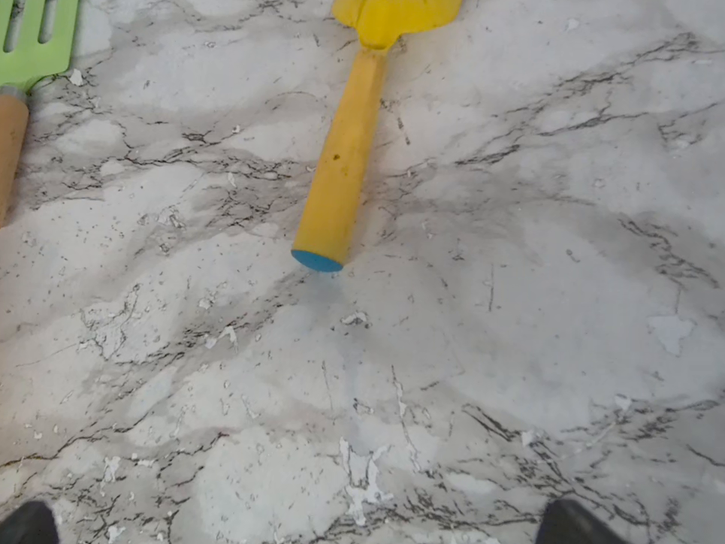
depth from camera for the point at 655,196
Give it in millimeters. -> Somewhere near 246 mm.
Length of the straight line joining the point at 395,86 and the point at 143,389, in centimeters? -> 20 cm
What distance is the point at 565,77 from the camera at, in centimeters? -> It's roughly 27 cm from the lens.
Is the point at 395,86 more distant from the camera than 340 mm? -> no
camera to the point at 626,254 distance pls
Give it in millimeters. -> I'd say 239 mm.
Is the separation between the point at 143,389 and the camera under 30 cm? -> yes
